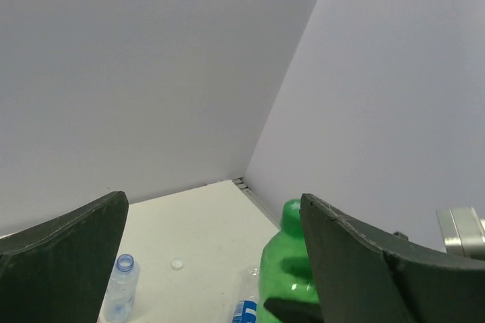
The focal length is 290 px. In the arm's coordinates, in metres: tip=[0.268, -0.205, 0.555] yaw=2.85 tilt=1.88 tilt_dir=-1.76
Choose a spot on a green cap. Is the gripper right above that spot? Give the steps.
Green cap: at (290, 225)
Going straight down, the gripper lands: below the image
Offset right in the image ≈ 0.079 m
Offset up in the image ≈ 0.058 m
Image right, in the arm's axes = (cos(yaw), sin(yaw)) = (cos(2.85), sin(2.85)) = (-0.958, 0.287)
Image up, in the arm's axes = (-sin(yaw), cos(yaw)) = (-0.287, -0.958)
Move = offset right * image right + offset up * image up = 0.079 * (-0.958, 0.287) + 0.058 * (-0.287, -0.958) = (-0.092, -0.033) m
New position = tip + move = (0.268, -0.205) + (-0.092, -0.033) = (0.176, -0.238) m
Distance to move = sqrt((-0.092)^2 + (-0.033)^2) = 0.098 m
Lined up (within 0.02 m)? 0.098 >= 0.02, so no
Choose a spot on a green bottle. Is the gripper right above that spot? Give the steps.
Green bottle: at (286, 279)
Going straight down, the gripper lands: below the image
Offset right in the image ≈ 0.091 m
Offset up in the image ≈ 0.040 m
Image right, in the arm's axes = (cos(yaw), sin(yaw)) = (cos(2.85), sin(2.85)) = (-0.958, 0.287)
Image up, in the arm's axes = (-sin(yaw), cos(yaw)) = (-0.287, -0.958)
Move = offset right * image right + offset up * image up = 0.091 * (-0.958, 0.287) + 0.040 * (-0.287, -0.958) = (-0.099, -0.012) m
New position = tip + move = (0.268, -0.205) + (-0.099, -0.012) = (0.169, -0.217) m
Distance to move = sqrt((-0.099)^2 + (-0.012)^2) = 0.100 m
Lined up (within 0.02 m)? 0.100 >= 0.02, so no
